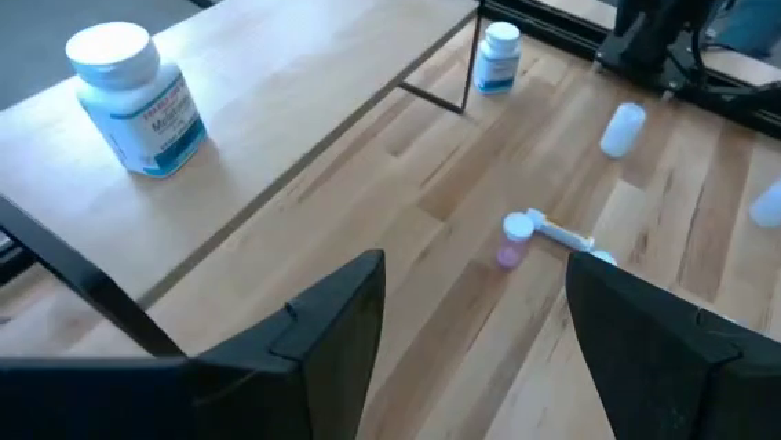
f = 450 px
**Question:** Would a coin placed midway between the pink vial and the white cap @ (112, 51) be on the right of the white cap @ (112, 51) in the photo?
**Answer:** yes

**Question:** Moving sideways at a steady speed, the pink vial would exit the picture slowest by heading which way, right or left?
**Answer:** left

**Question:** If the camera turned toward the white cap @ (112, 51) and badly overshot, from which edge of the view would the white cap @ (112, 51) leave, right or left?
**Answer:** right

**Question:** If the items were numbered upward starting from the bottom of the picture, which of the pink vial or the white cap @ (112, 51) gets the larger number?
**Answer:** the white cap

**Question:** Which is nearer to bumping into the bottom border of the picture: the white cap @ (112, 51) or the pink vial?
**Answer:** the pink vial

